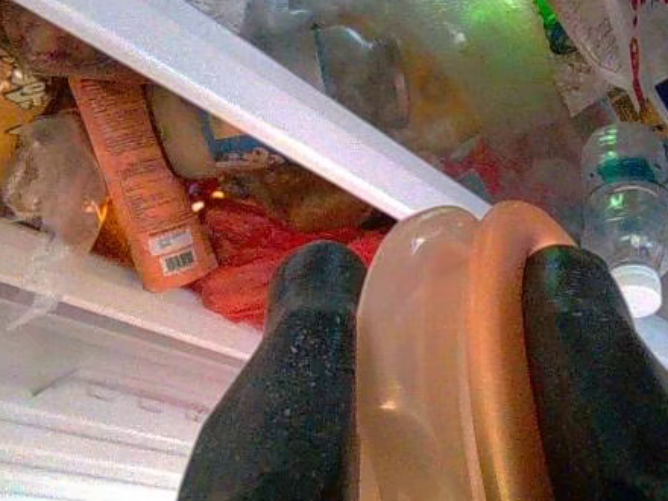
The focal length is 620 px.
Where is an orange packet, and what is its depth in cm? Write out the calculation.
Position in the image: (170, 251)
Endpoints: (108, 189), (167, 166)
Size in the image = √((167 − 108)² + (189 − 166)²) = 63 px
Real size ≈ 3.7 cm
Depth = focal length × real size ÷ size in the image = 620 × 3.7 ÷ 63 = 36.4 cm
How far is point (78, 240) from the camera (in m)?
0.359
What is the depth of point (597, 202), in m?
0.372
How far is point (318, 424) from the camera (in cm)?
6.1
